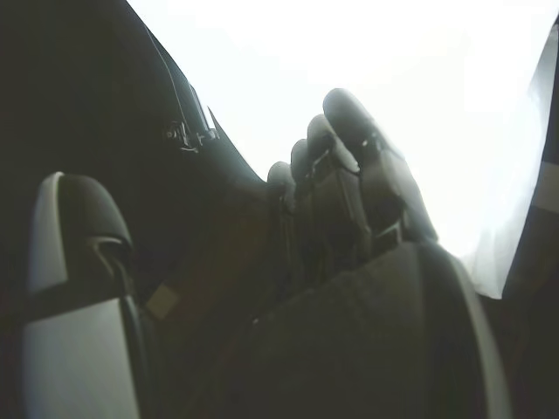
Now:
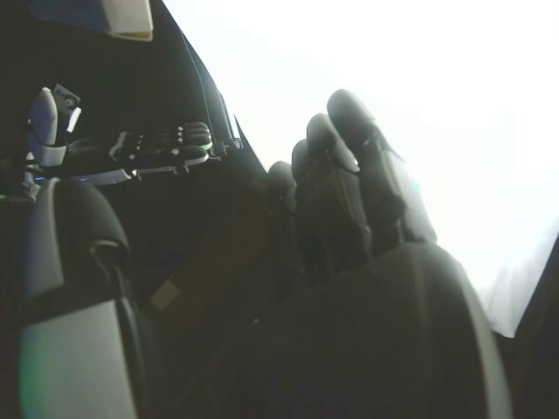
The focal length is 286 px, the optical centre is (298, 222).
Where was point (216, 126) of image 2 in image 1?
[189, 117]
